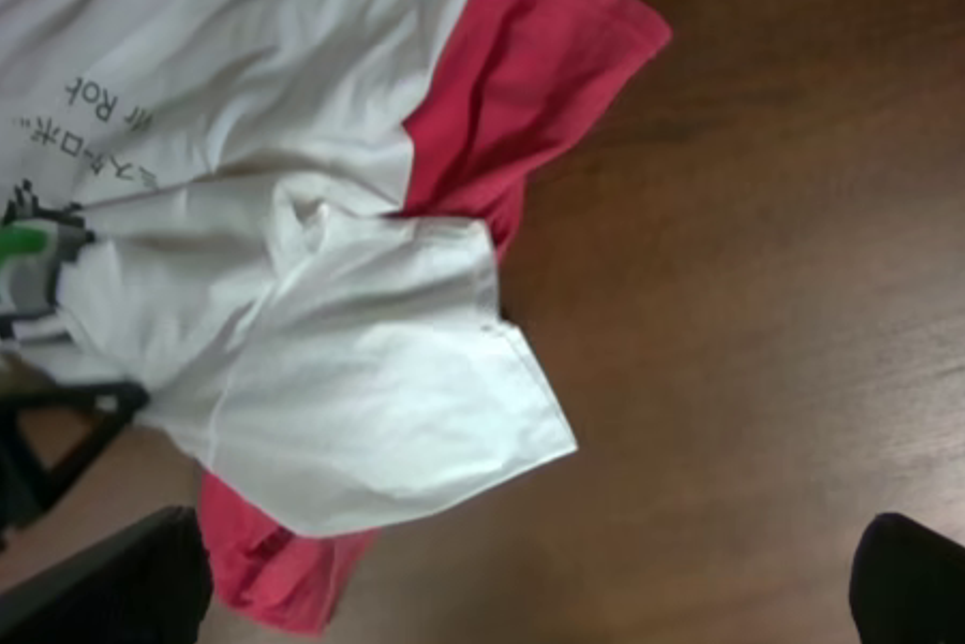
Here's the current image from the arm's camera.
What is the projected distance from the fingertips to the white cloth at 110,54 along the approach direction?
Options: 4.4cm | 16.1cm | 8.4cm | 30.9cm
30.9cm

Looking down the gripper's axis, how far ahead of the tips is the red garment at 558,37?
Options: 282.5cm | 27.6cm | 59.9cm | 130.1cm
27.6cm

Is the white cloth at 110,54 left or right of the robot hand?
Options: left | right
left

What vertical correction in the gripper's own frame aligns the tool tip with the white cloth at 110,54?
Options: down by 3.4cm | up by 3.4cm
up by 3.4cm

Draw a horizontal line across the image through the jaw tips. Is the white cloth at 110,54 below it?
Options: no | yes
no

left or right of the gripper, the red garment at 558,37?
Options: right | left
right

